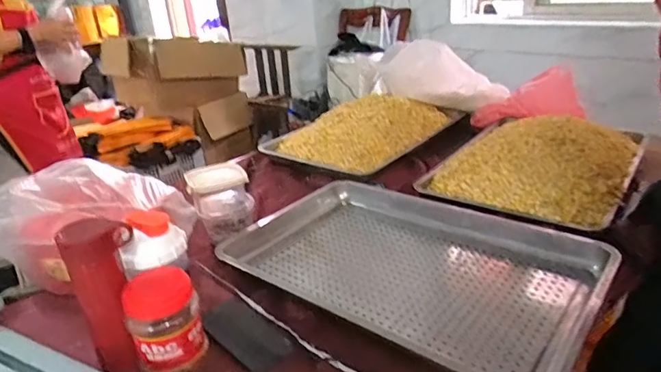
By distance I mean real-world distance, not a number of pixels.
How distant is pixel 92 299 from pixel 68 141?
5.609 feet

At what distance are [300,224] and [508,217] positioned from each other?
0.439 m

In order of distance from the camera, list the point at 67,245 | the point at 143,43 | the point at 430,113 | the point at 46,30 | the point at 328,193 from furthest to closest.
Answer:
the point at 143,43
the point at 46,30
the point at 430,113
the point at 328,193
the point at 67,245

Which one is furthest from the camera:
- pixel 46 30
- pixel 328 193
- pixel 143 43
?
pixel 143 43

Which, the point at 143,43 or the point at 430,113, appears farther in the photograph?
the point at 143,43

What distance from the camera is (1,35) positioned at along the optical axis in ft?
5.453

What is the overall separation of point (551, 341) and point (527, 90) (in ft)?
3.733

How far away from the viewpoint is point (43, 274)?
2.894 ft

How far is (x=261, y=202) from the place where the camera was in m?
1.142

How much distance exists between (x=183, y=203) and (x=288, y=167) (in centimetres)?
43.9

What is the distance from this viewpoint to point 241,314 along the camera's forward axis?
0.727 metres

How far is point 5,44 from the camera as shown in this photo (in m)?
1.678

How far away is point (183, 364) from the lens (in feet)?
2.143

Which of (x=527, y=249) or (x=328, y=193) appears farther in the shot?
(x=328, y=193)

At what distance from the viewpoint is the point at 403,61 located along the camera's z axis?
1.609 metres

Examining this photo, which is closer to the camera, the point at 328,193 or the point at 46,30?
the point at 328,193

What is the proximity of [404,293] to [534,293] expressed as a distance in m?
0.210

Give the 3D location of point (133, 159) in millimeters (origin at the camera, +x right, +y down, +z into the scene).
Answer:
(-1027, -138, 2461)

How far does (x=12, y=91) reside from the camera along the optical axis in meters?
1.775

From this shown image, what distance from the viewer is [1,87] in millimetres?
1756

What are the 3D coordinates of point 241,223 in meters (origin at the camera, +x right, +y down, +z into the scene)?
(-0.198, 0.083, 1.047)

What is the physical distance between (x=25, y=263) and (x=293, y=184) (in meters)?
0.640

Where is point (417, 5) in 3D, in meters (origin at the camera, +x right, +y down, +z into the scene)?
(0.507, -1.055, 2.758)
